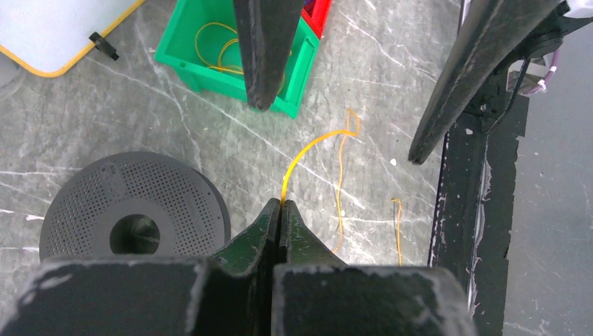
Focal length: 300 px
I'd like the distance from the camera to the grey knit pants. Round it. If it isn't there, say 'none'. none
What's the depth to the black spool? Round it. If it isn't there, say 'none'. ~0.34 m
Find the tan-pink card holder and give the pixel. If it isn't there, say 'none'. none
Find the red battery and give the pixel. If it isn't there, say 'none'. none
